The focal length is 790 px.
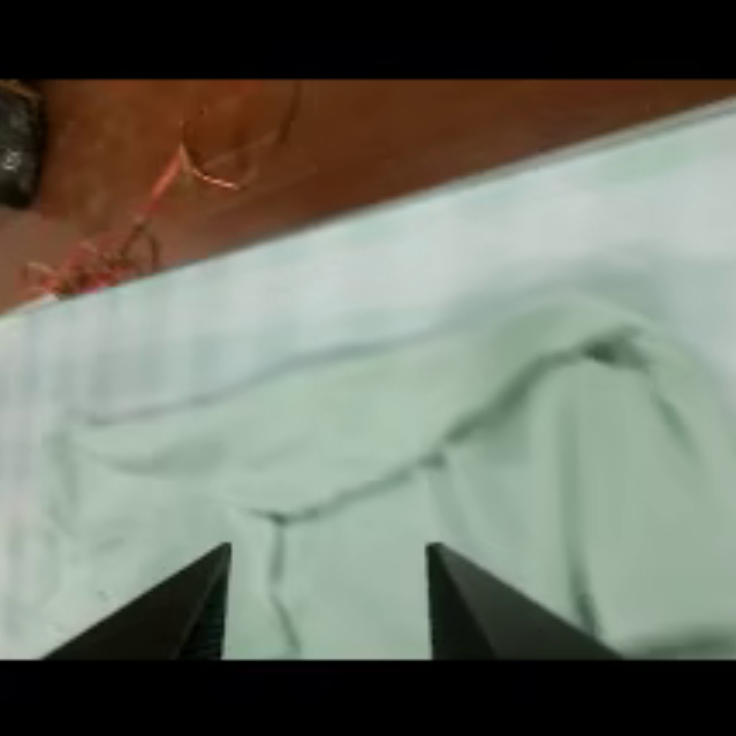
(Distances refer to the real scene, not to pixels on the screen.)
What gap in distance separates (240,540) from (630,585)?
0.257m

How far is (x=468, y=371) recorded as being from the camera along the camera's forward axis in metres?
0.393

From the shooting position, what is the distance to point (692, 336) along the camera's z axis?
32.1 cm

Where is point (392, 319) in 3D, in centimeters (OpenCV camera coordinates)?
(1.3, -2.6, 43.1)

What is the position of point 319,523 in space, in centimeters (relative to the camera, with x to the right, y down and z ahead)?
(-2.8, 9.0, 45.2)

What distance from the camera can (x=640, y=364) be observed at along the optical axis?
335mm

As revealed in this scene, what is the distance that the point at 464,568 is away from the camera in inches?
6.92

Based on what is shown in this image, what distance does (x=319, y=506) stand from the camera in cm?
45.5

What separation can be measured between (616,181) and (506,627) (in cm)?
26.0

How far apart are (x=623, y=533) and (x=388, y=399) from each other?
0.144 m

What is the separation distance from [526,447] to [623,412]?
0.049 metres

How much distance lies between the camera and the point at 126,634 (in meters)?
0.134

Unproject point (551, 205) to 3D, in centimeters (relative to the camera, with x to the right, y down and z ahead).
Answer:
(8.4, -7.5, 37.6)

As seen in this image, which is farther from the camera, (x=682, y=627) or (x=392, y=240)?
(x=392, y=240)

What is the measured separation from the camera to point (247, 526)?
19.62 inches

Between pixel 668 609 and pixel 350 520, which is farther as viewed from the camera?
pixel 350 520

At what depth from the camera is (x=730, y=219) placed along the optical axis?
1.047 ft

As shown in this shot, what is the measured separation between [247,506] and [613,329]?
0.262m

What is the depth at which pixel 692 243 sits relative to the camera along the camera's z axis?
32.7cm

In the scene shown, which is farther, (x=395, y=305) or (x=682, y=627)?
(x=395, y=305)

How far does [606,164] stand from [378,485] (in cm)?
19.3
